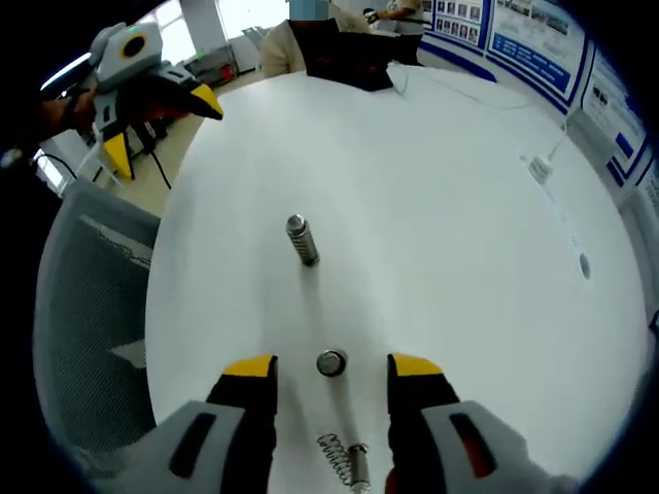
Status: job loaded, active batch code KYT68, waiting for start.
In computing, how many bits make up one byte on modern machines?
Eight bits
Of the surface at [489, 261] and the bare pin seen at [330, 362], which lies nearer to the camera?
the bare pin seen at [330, 362]
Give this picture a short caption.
Metal pins and springs on a white table
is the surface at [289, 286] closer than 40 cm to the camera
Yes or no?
yes
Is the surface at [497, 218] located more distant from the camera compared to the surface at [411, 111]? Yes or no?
no
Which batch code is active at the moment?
The active batch code is KYT68.
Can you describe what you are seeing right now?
A white table holds small metal pins and coiled springs in front of your yellow-tipped gripper fingers, with another gripper at the upper left and people in the background.
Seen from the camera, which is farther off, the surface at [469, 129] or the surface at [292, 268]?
the surface at [469, 129]
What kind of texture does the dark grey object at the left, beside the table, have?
It has a fine mesh texture.
